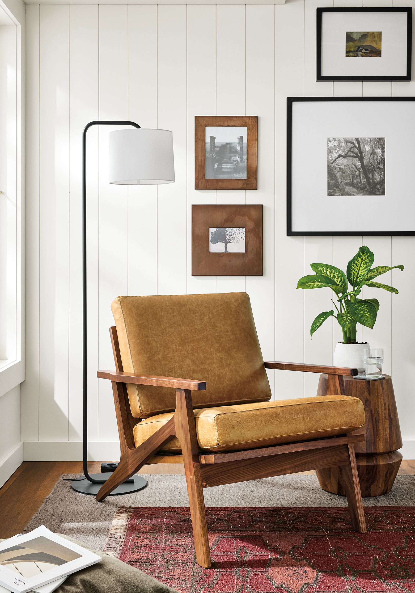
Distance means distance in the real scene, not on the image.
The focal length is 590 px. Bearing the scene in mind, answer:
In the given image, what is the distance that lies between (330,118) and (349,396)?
153 cm

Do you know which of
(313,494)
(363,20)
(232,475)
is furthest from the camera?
(363,20)

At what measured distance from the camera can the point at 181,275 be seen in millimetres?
3190

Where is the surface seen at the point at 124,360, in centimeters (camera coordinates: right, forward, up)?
(-33, 237, -26)

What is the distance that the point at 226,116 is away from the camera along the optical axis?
124 inches

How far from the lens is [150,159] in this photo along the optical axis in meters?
2.53

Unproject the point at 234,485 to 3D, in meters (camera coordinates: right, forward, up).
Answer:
(0.12, 2.74, -0.88)

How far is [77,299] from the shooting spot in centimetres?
318

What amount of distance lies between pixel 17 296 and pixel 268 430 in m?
1.69

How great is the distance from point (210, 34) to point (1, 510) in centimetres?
253

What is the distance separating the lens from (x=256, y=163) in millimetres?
3162

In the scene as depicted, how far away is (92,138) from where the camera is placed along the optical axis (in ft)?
10.4

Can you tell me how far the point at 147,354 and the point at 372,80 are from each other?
1944 millimetres

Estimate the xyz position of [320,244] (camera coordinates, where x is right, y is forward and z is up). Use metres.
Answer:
(0.61, 3.19, 0.28)

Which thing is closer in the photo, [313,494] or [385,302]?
[313,494]

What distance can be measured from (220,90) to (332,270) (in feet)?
3.90

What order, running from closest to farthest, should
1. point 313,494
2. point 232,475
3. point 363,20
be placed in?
point 232,475, point 313,494, point 363,20

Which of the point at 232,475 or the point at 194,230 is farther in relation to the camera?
the point at 194,230

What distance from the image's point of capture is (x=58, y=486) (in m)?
2.73

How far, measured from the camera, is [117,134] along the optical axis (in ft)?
8.34

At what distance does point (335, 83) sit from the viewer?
3165 millimetres

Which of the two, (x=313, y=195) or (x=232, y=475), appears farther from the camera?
(x=313, y=195)

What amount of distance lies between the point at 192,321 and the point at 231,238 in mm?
822
